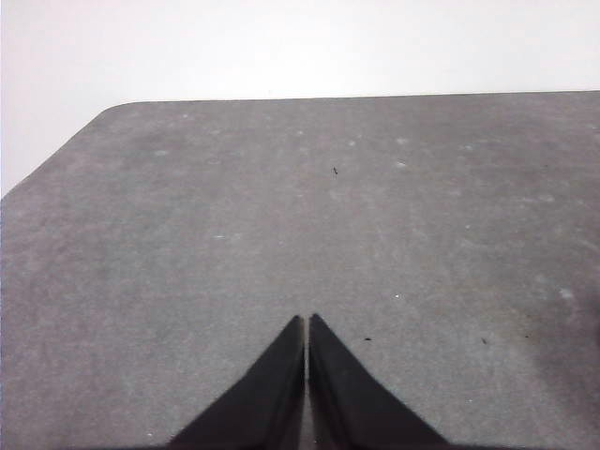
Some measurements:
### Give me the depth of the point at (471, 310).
29.4 centimeters.

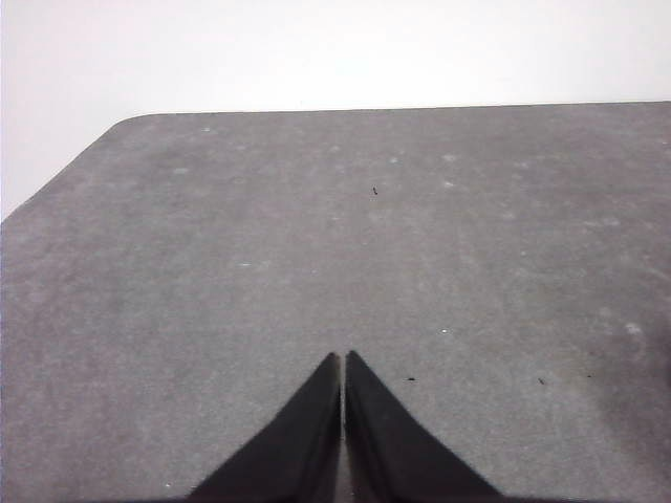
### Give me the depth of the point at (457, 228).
41.5 centimeters.

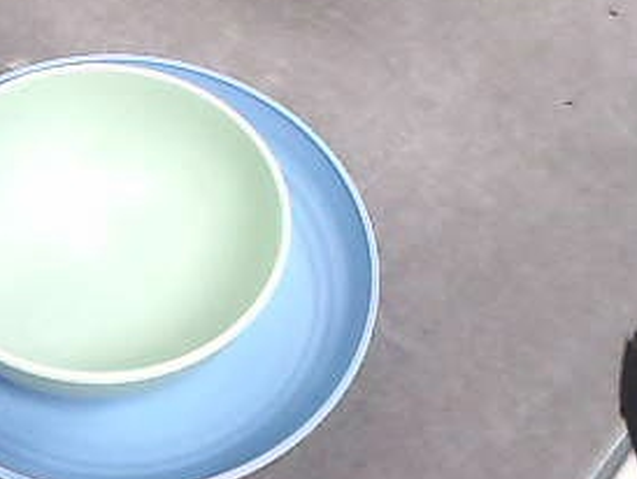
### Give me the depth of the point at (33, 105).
43.6 centimeters.

